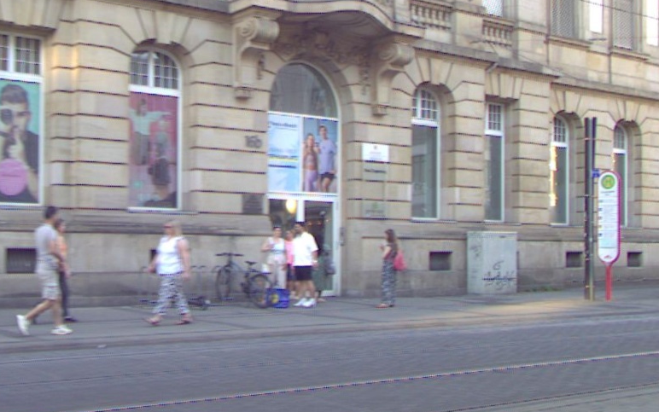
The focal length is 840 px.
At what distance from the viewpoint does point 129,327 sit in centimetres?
1135

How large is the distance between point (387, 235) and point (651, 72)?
59.5ft

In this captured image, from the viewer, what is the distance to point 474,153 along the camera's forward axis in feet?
81.5

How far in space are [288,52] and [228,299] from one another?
21.5ft

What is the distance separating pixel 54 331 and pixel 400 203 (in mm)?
13314

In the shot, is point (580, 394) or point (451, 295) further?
point (451, 295)

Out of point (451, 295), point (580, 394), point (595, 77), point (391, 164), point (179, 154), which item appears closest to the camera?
point (580, 394)

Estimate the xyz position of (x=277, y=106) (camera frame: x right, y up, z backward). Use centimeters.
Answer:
(-159, 285, -2521)

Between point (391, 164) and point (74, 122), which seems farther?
point (391, 164)

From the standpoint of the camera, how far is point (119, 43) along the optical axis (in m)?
17.1

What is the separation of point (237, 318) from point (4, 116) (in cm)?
677

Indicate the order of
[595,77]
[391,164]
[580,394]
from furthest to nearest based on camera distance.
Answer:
[595,77] → [391,164] → [580,394]

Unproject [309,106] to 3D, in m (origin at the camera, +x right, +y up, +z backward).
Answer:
(-0.62, 2.69, -24.02)

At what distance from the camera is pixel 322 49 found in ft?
69.0

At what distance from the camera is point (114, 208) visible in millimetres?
16944

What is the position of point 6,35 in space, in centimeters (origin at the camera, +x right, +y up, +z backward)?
(-647, 336, -1616)

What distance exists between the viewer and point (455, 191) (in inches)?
954

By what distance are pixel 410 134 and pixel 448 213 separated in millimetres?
2889

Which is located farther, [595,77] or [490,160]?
[595,77]

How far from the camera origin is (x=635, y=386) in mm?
8066

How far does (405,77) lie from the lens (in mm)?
23051

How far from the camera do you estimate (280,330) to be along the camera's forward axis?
12.6 metres

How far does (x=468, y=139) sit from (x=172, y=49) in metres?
9.66
